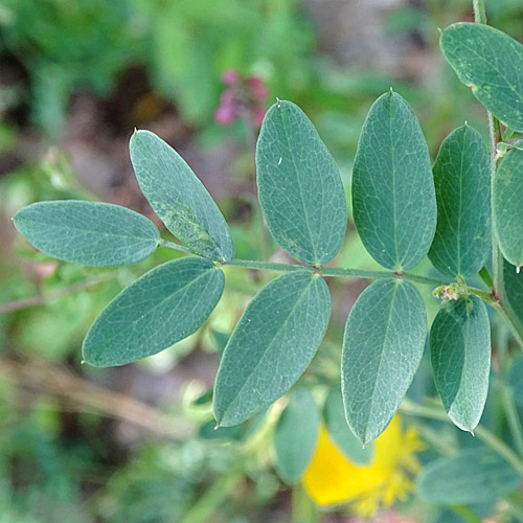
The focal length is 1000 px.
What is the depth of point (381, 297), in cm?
12.7
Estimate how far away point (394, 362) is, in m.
0.121
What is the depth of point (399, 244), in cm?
12.7
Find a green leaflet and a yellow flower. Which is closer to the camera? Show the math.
Green leaflet: pixel (394, 185), depth ~ 12.3 cm
Yellow flower: pixel (366, 477), depth ~ 19.4 cm
Comparison: 12.3 < 19.4
Answer: green leaflet
